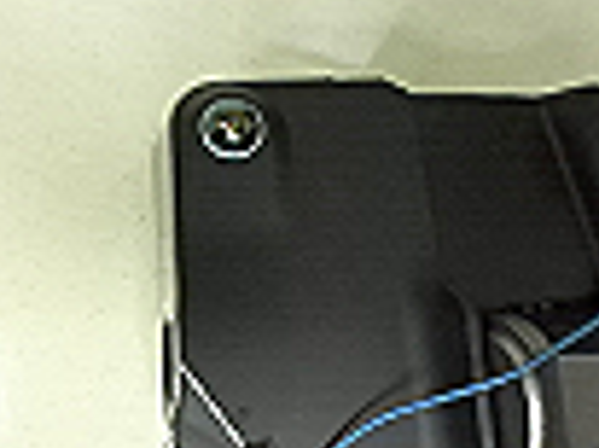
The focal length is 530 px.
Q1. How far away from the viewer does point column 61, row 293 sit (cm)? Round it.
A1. 69 cm.

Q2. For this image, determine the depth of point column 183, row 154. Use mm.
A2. 457 mm.

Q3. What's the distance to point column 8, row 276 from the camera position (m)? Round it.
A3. 0.69 m.

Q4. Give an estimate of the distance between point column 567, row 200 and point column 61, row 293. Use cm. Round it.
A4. 61 cm.

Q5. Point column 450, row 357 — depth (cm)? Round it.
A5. 41 cm.

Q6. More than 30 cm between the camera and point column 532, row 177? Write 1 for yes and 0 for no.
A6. 1

